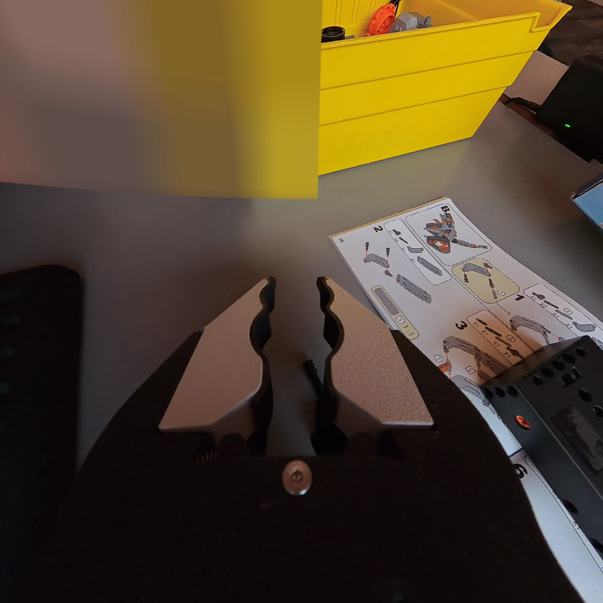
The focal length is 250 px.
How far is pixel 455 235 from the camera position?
0.218 meters

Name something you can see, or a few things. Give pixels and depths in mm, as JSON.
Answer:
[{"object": "printed instruction sheet", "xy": [440, 277], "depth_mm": 195}, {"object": "small black pin", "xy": [313, 372], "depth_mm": 158}, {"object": "grey table", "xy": [195, 244], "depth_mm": 209}, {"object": "black holed block", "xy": [561, 408], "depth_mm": 119}]

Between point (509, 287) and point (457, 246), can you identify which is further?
point (457, 246)

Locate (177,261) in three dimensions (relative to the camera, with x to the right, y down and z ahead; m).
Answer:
(-0.098, -0.032, 0.201)

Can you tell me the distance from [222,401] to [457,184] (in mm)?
292

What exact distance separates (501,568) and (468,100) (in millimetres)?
331

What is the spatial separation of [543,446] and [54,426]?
247 millimetres

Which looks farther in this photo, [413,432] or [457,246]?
[457,246]

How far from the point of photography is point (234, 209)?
230mm

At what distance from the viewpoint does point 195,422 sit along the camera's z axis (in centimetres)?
6.4

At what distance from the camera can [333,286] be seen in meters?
0.122

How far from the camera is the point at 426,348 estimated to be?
0.538ft

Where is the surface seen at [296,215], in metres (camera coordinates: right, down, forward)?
(-0.004, -0.078, 0.228)

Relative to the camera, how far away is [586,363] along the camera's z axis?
128 mm

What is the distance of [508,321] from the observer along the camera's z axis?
0.171 m

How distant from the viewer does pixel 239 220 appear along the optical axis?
0.734 feet

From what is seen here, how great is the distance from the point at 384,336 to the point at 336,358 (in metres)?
0.022

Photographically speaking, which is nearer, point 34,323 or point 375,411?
point 375,411
